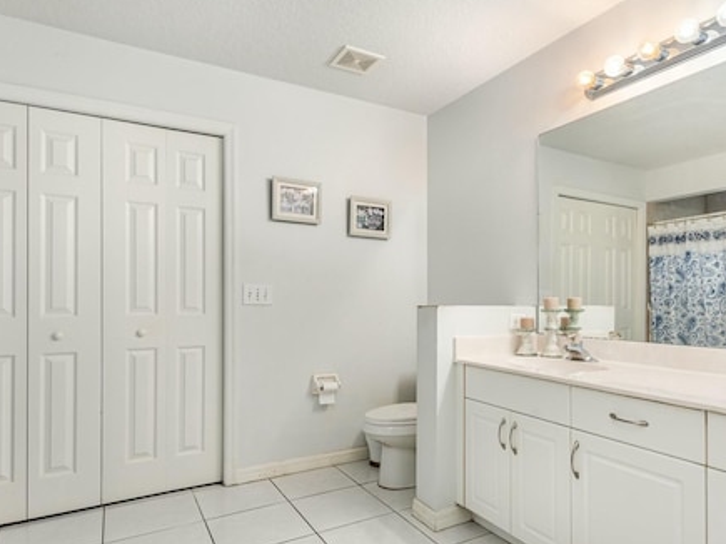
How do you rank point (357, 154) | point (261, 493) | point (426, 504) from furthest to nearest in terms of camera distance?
point (357, 154) > point (261, 493) > point (426, 504)

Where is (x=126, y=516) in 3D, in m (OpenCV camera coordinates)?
(-1.12, 1.17, 2.31)

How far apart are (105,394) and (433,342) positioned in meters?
1.67

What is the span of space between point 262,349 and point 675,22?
2505mm

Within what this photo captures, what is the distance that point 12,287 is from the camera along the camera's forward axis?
233 cm

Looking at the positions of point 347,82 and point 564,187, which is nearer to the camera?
point 564,187

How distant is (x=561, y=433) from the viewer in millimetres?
1585

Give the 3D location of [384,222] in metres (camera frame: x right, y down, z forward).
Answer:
(0.16, -0.32, 3.14)

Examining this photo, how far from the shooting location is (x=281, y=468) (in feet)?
9.09

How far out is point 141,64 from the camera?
2.58 metres

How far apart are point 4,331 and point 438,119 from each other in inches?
105

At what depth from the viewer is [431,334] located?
7.07 ft

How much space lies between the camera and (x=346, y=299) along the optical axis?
119 inches

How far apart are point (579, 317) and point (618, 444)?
0.84m

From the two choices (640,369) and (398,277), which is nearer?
(640,369)

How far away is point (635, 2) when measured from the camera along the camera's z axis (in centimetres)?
193

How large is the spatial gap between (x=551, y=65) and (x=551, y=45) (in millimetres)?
101

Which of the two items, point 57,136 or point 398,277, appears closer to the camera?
point 57,136

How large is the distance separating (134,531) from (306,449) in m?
0.98

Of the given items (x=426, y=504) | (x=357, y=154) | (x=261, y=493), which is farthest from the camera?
(x=357, y=154)

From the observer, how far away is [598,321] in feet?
6.77

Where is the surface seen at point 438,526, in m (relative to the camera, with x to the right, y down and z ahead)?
(0.34, 1.14, 2.02)

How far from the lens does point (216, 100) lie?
8.97 feet
